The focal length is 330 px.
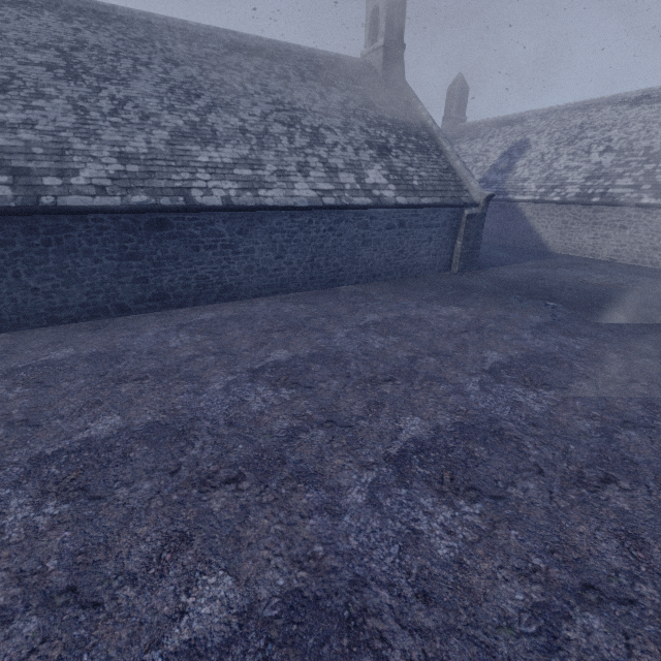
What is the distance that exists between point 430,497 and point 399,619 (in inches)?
53.2

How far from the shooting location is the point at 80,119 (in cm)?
889

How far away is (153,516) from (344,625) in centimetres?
228

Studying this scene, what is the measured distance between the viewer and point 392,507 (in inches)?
149

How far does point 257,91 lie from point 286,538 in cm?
1408

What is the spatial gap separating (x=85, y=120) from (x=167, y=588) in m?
11.2

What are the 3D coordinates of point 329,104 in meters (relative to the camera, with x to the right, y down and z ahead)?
(-0.02, -9.09, 13.31)

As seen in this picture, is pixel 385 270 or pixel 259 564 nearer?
pixel 259 564

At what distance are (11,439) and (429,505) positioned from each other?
5778mm

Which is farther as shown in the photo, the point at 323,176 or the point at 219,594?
the point at 323,176

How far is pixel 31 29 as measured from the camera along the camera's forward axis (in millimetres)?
9914

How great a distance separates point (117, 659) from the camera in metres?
2.54

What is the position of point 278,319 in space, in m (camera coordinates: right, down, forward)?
(-1.44, -0.30, 9.15)

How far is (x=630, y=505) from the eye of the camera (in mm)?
3848

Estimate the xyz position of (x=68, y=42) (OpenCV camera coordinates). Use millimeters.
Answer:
(-8033, -8826, 10141)

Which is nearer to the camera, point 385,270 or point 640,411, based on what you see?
point 640,411

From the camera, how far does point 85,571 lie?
3.12 meters

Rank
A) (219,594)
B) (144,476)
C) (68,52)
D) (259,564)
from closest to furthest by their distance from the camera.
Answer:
(219,594)
(259,564)
(144,476)
(68,52)

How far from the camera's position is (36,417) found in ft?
16.9

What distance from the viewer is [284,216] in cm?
1041

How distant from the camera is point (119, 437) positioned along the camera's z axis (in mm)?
4785

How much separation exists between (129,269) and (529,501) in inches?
391

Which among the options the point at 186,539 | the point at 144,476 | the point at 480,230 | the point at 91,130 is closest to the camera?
the point at 186,539
